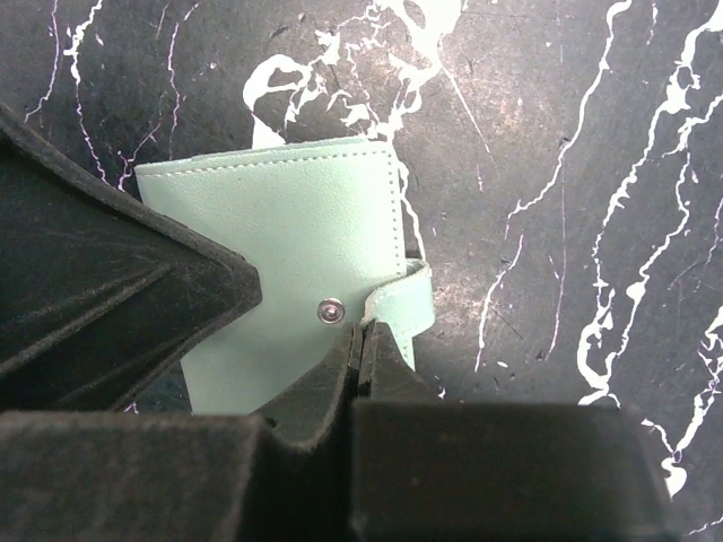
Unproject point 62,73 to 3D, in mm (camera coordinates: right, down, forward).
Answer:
(-90, -60, 153)

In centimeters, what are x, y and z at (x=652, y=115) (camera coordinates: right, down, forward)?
(10.0, -5.4, 16.2)

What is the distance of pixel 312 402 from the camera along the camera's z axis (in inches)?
3.30

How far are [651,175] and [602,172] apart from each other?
0.061 feet

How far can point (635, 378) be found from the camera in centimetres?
18.8

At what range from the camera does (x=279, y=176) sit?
0.153 meters

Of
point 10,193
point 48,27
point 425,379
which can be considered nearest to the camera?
point 10,193

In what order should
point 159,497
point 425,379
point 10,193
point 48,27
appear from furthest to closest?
point 425,379 > point 48,27 > point 10,193 > point 159,497

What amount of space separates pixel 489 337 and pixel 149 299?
4.60 inches

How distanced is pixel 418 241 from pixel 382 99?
0.158ft

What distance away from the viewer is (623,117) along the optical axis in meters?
0.162

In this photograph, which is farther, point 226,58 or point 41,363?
point 226,58

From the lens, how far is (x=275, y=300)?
16.4 centimetres

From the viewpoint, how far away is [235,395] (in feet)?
0.574

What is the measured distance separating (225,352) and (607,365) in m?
0.144

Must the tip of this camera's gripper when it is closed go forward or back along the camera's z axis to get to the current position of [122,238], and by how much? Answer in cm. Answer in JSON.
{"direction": "back", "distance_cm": 3.4}

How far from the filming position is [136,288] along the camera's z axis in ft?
0.384

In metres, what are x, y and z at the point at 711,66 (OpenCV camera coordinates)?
(0.119, -0.070, 0.159)

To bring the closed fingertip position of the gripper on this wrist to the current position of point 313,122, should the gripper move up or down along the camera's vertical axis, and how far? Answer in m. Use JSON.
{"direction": "up", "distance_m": 0.067}

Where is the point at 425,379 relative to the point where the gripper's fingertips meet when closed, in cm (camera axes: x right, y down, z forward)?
(2.3, 2.2, 3.5)

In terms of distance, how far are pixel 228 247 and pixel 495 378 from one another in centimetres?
10.9

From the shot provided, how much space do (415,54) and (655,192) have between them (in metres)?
0.099

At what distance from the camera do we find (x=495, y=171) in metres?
0.165

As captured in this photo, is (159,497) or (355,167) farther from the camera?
(355,167)

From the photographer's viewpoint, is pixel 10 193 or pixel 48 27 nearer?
pixel 10 193

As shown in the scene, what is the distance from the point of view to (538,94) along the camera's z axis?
0.159 meters

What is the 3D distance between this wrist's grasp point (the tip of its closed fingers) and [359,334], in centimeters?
1.7
